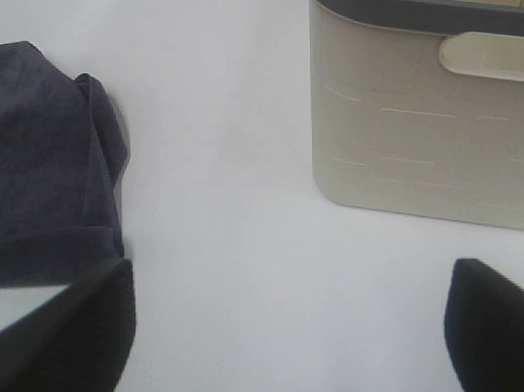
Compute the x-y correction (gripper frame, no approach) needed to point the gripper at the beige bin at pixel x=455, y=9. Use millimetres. 82 millimetres to the right, then 53 millimetres up
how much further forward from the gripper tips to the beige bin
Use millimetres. 151 millimetres
